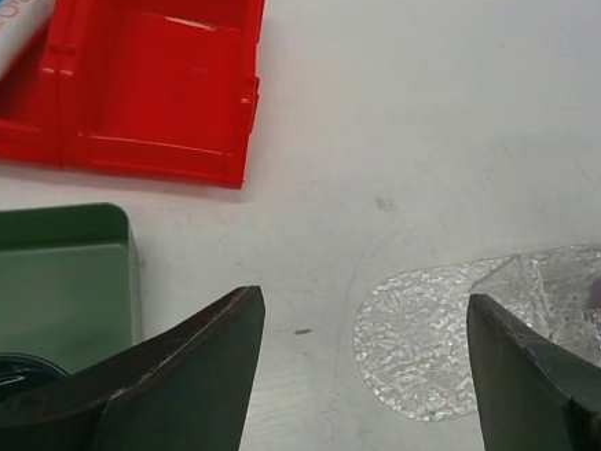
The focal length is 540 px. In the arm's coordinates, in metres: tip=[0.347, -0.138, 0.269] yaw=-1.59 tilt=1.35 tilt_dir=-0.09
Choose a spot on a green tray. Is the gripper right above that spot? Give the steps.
Green tray: at (26, 278)
Where the gripper would land: (267, 419)
Offset right in the picture ≈ -0.168 m
Offset up in the picture ≈ 0.080 m
Picture right, in the arm's axes = (cos(yaw), sin(yaw)) = (cos(-1.59), sin(-1.59)) = (-0.019, -1.000)
Picture up, in the arm's axes = (-sin(yaw), cos(yaw)) = (1.000, -0.019)
Move = offset right × picture right + offset up × picture up = -0.168 × (-0.019, -1.000) + 0.080 × (1.000, -0.019) = (0.083, 0.166) m
Target = tip + move = (0.347, -0.138) + (0.083, 0.166) = (0.430, 0.028) m
Distance to move = √(0.083² + 0.166²) = 0.186 m
Lined up (within 0.02 m)? 0.186 ≥ 0.02, so no
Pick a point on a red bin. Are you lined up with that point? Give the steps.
Red bin: at (165, 70)
Where the gripper would land: (267, 419)
Offset right in the picture ≈ -0.112 m
Offset up in the picture ≈ 0.267 m
Picture right, in the arm's axes = (cos(yaw), sin(yaw)) = (cos(-1.59), sin(-1.59)) = (-0.019, -1.000)
Picture up, in the arm's axes = (-sin(yaw), cos(yaw)) = (1.000, -0.019)
Move = offset right × picture right + offset up × picture up = -0.112 × (-0.019, -1.000) + 0.267 × (1.000, -0.019) = (0.269, 0.107) m
Target = tip + move = (0.347, -0.138) + (0.269, 0.107) = (0.616, -0.031) m
Distance to move = √(0.269² + 0.107²) = 0.289 m
Lined up (within 0.02 m)? 0.289 ≥ 0.02, so no
